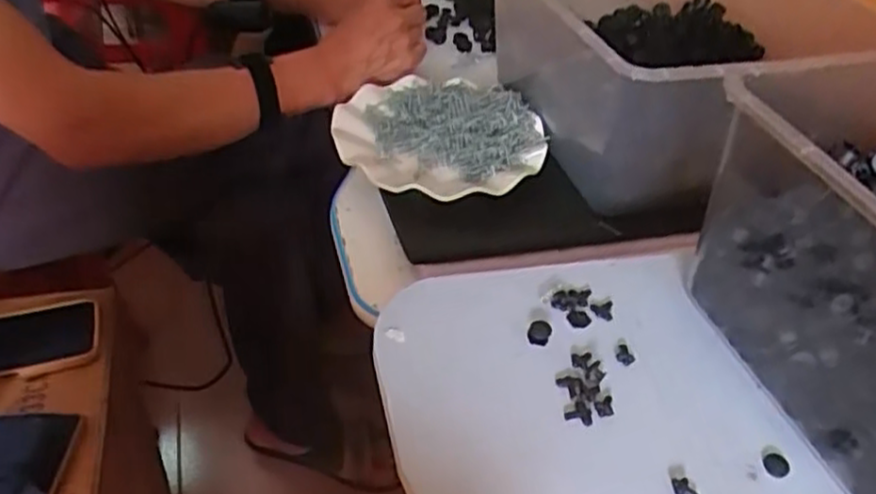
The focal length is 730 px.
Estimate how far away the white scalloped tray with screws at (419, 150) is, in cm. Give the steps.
Endpoints: (330, 130), (546, 142)
Real span ≈ 19.1 cm
Span in the image = √((546 - 330)² + (142 - 130)²) = 216 px
Distance from the camera = focal length × real span / span in the image = 730 × 19.1 / 216 = 64.6 cm
